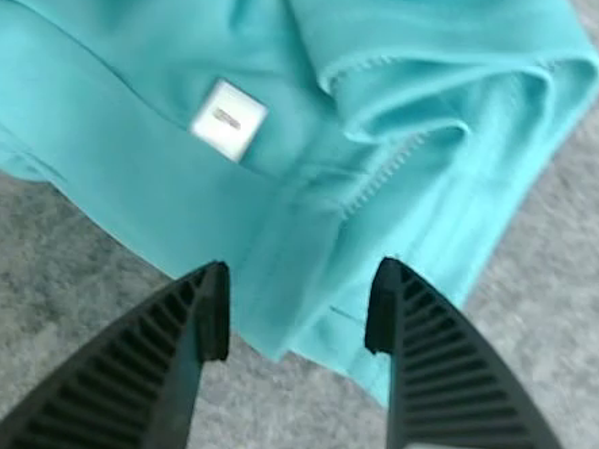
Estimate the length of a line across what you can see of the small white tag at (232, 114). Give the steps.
Actual span ≈ 1.6 cm
Endpoints: (212, 147), (245, 94)
Span in the image = √((245 − 212)² + (147 − 94)²) = 62 px
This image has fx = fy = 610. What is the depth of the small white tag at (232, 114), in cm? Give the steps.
Distance from the camera = focal length × actual span / span in the image = 610 × 1.6 / 62 = 15.7 cm
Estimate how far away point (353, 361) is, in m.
0.16
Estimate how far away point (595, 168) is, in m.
0.18
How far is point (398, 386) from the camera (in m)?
0.09
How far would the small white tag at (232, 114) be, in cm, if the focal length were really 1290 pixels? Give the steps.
Distance from the camera = focal length × actual span / span in the image = 1290 × 1.6 / 62 = 33.3 cm
